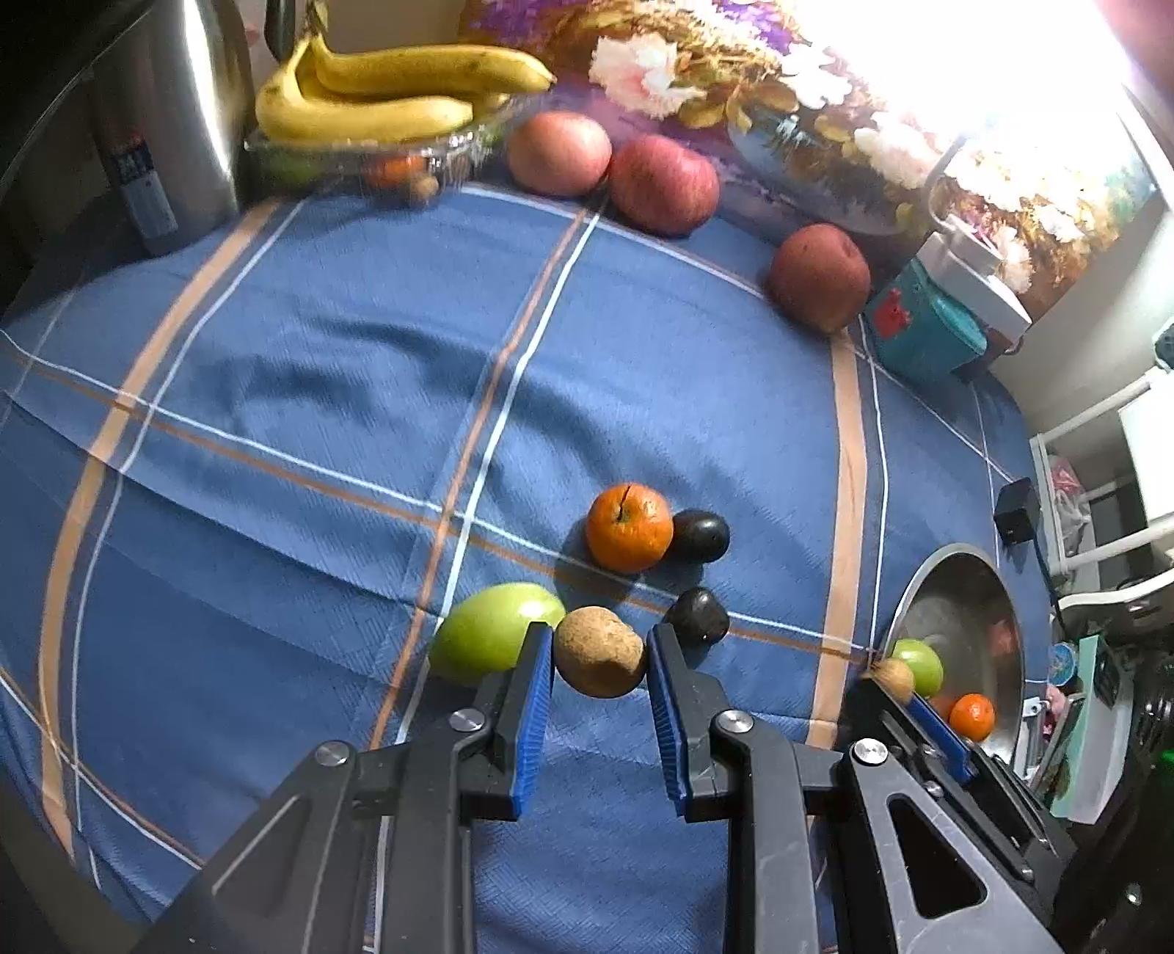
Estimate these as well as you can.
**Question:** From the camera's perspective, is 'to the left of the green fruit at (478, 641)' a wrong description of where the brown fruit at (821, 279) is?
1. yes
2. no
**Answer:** 1

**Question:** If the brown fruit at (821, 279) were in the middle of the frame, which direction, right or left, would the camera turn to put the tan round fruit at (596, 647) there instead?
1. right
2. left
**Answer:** 2

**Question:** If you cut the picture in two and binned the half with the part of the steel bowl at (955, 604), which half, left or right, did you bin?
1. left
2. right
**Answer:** 2

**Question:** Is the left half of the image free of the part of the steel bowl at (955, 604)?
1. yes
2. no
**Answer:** 1

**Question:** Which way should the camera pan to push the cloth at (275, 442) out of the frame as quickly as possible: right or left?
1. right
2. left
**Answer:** 1

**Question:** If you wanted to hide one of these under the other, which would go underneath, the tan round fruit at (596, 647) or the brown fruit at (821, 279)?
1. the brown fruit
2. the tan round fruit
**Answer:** 2

